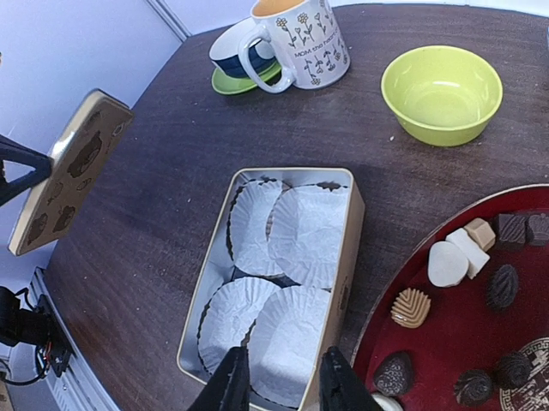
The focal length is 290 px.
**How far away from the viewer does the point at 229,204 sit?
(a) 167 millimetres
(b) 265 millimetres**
b

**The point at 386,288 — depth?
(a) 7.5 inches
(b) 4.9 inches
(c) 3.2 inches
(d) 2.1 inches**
a

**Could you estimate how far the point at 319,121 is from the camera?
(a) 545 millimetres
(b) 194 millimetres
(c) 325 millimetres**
c

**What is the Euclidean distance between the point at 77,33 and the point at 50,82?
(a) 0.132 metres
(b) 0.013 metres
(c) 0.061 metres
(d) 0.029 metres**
a

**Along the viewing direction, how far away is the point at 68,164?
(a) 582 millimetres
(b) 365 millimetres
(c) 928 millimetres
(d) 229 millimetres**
d

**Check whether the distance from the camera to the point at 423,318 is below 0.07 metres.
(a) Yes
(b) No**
b

